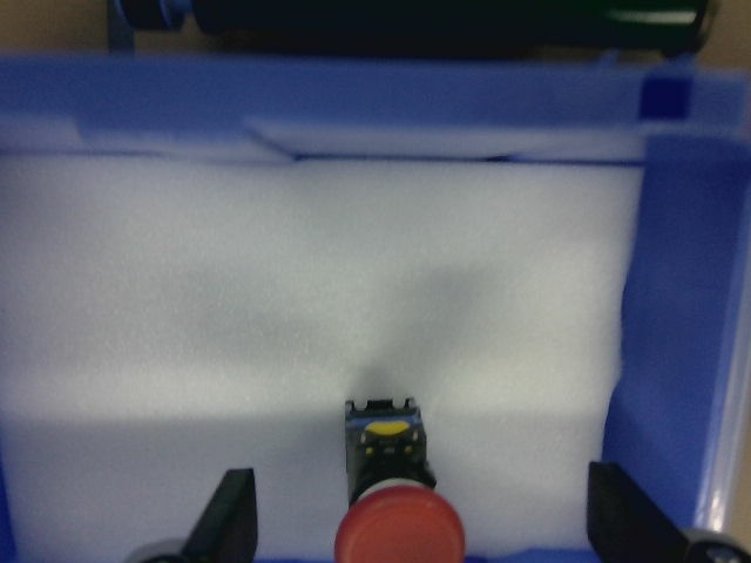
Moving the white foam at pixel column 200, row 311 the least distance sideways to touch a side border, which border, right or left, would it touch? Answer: Left.
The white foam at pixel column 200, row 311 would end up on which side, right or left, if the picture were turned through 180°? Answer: Right.
